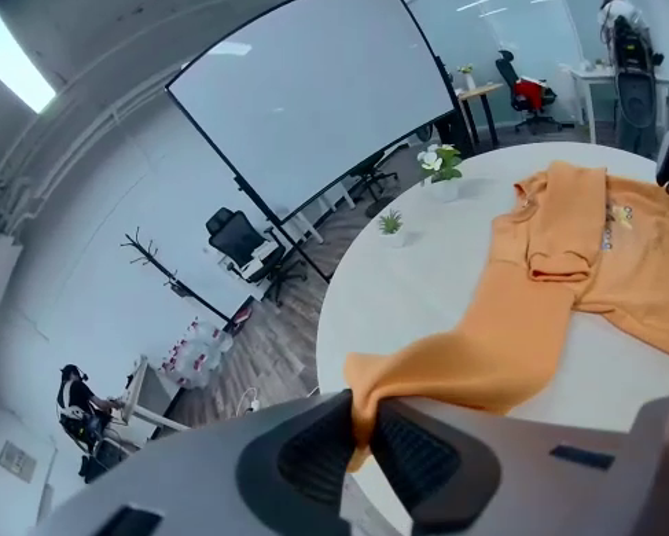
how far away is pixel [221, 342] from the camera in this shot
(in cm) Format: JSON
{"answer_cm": 233.0}
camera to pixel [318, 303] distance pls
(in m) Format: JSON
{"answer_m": 1.869}
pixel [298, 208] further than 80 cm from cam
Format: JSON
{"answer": true}
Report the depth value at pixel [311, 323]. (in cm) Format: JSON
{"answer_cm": 171.5}
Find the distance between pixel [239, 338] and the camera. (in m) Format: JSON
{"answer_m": 2.315}
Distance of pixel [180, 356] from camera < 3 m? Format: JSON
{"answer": true}
